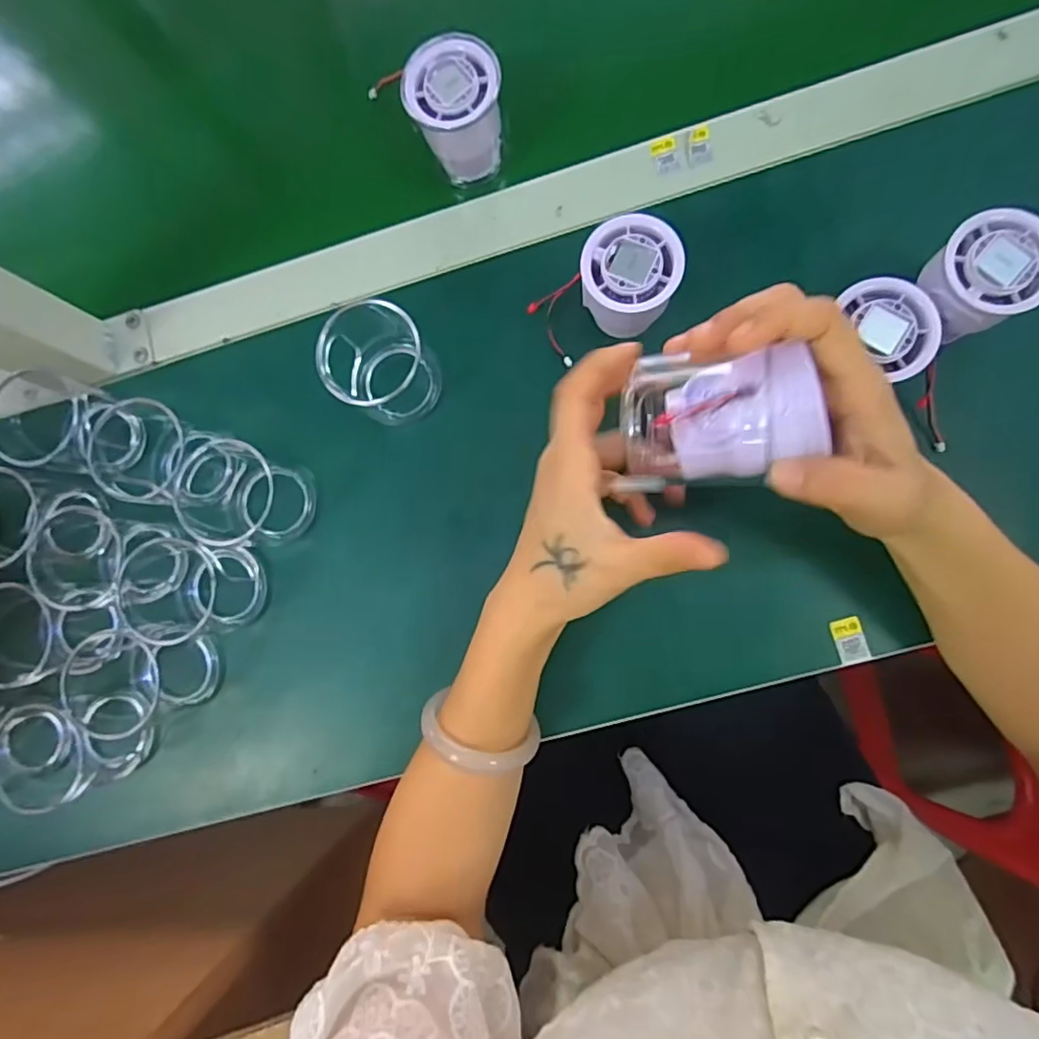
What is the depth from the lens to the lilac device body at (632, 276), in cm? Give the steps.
Edge pixels: (630, 213), (630, 339)
True size parallel to the image plane ≈ 7.1 cm
Size in the image = 339 − 213 = 126 px
Focal length ≈ 590 px
Depth = focal length × true size / size in the image = 590 × 7.1 / 126 = 33.2 cm
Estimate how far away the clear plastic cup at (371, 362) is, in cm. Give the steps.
Edge pixels: (315, 366), (439, 367)
True size parallel to the image plane ≈ 7.3 cm
Size in the image = √((439 − 315)² + (367 − 366)²) = 124 px
Depth = focal length × true size / size in the image = 590 × 7.3 / 124 = 34.7 cm
